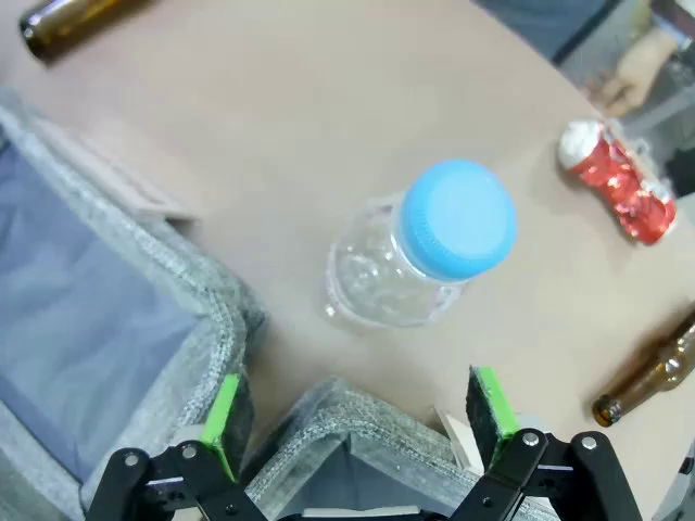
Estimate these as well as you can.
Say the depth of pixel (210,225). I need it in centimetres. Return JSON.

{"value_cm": 25.4}

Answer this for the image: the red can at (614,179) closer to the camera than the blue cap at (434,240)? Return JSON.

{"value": false}

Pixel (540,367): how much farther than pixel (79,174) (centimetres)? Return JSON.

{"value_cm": 12.2}

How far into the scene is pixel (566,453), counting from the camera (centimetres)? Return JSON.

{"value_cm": 8.6}

